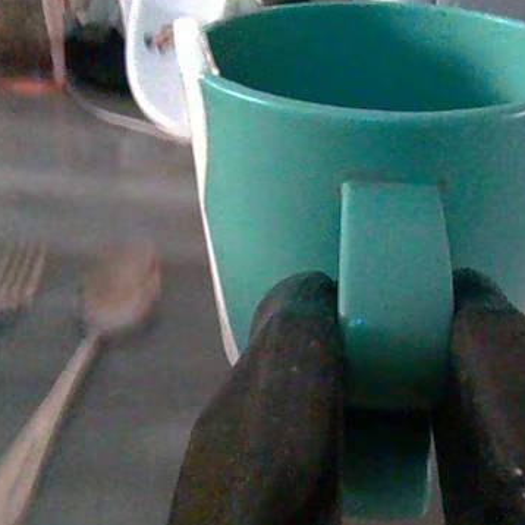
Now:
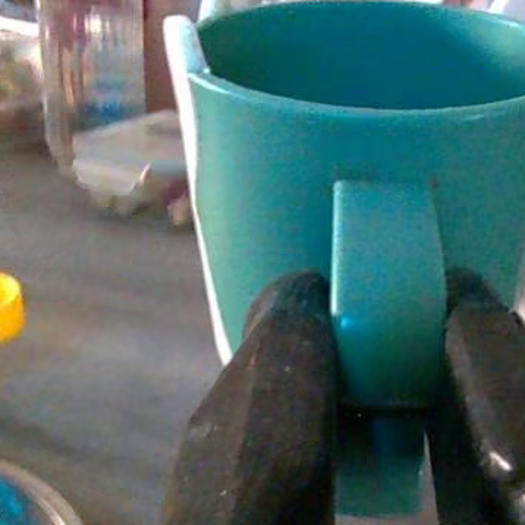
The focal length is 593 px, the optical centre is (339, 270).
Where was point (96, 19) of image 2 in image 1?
out of view
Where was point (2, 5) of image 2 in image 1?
out of view
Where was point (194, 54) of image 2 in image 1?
on the gripper
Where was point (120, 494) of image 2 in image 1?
out of view
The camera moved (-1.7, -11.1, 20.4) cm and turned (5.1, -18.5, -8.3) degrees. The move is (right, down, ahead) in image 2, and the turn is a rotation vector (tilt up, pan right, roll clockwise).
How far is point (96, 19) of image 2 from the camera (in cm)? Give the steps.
Match in image 1: out of view, so can't triangulate
Estimated depth ≈ 50.9 cm
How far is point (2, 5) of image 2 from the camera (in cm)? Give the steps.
Match in image 1: out of view, so can't triangulate
Estimated depth ≈ 65.1 cm
